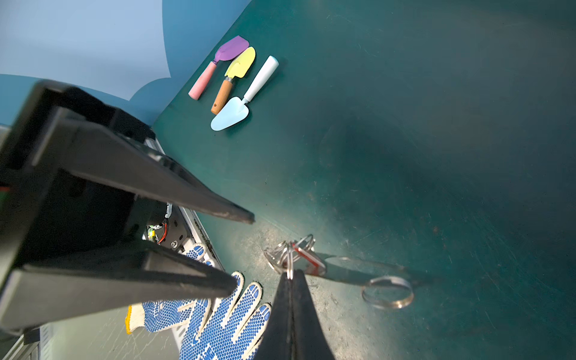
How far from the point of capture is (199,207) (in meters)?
0.102

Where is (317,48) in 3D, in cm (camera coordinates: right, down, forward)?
(5.9, -23.3, 43.6)

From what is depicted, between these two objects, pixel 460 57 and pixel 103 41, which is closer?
pixel 460 57

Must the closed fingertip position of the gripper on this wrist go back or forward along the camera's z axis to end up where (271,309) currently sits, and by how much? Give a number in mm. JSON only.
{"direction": "back", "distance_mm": 23}

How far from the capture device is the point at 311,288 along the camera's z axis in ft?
0.992

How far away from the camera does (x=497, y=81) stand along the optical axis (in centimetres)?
28.6

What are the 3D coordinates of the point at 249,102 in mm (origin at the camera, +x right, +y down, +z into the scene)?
(-93, -134, 469)

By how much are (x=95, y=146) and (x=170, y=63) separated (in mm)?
631

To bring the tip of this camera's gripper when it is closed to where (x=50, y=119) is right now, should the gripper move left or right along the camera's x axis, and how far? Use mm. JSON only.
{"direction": "left", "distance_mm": 94}

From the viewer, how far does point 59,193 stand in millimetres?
79

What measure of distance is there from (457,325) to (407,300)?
50 millimetres

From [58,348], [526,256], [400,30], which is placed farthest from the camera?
[58,348]

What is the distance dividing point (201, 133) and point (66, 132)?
451 mm

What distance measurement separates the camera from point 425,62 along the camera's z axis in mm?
334

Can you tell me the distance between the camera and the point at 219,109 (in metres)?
0.483

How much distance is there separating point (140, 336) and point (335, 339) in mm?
383

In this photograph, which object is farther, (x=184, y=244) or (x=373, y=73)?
(x=184, y=244)

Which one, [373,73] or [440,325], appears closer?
[440,325]

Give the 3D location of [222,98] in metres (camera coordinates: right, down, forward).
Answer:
(-0.162, -0.147, 0.482)

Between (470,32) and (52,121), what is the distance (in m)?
0.484

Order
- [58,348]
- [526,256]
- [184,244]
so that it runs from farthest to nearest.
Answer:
[58,348], [184,244], [526,256]

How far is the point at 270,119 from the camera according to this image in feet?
1.409

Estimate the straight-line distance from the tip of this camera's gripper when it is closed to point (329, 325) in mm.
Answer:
252

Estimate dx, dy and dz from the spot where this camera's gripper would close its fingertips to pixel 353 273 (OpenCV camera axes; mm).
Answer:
(92, 95, 192)

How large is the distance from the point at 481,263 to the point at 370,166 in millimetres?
167

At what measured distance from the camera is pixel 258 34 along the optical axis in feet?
1.738

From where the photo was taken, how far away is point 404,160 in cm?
30.4
